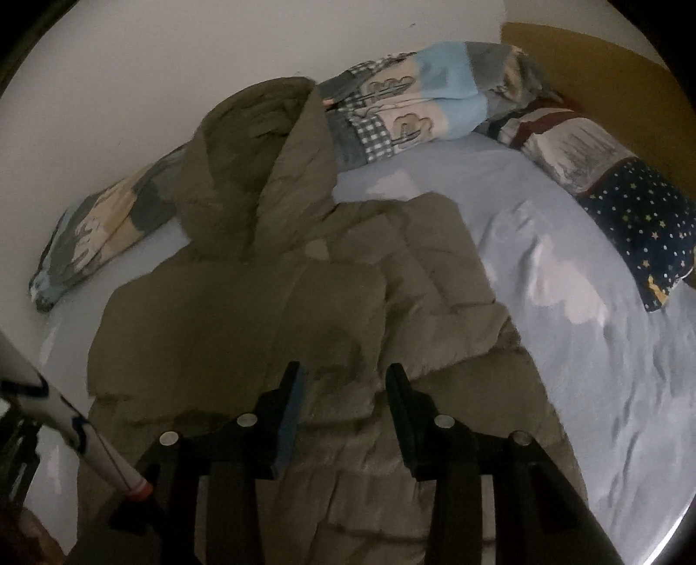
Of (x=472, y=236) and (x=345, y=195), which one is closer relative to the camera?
(x=472, y=236)

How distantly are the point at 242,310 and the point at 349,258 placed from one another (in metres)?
0.111

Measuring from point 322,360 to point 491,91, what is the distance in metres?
0.629

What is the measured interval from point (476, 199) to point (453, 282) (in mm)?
231

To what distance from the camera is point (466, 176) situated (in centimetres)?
40.3

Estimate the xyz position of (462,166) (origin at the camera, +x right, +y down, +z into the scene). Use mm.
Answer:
(226, -252, 427)

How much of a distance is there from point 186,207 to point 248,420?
14.70 inches

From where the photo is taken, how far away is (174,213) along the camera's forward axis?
53.4 centimetres

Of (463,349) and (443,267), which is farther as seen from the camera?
(443,267)

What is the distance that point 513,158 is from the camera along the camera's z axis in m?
0.432

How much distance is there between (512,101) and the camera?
0.402 m

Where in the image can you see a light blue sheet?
(587, 348)

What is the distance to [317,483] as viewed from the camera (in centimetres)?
14.9

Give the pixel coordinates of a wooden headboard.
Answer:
(609,57)

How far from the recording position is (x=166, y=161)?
45.3 centimetres

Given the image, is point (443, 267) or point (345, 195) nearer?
point (443, 267)

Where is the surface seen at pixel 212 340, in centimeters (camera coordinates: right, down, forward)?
(-11.5, 3.6, 21.6)

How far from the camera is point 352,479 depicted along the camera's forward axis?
0.147 meters

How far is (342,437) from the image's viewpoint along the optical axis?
6.60 inches
